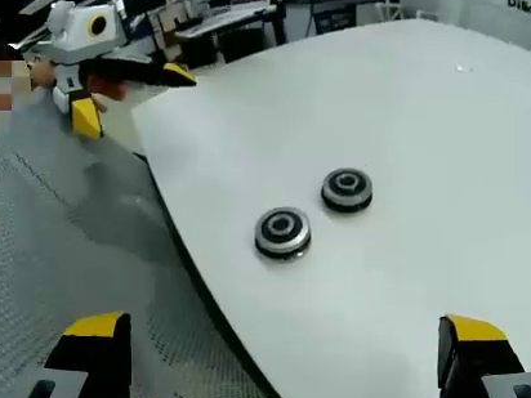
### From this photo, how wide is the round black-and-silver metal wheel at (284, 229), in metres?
0.04 m

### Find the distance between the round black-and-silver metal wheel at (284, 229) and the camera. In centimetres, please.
19 cm

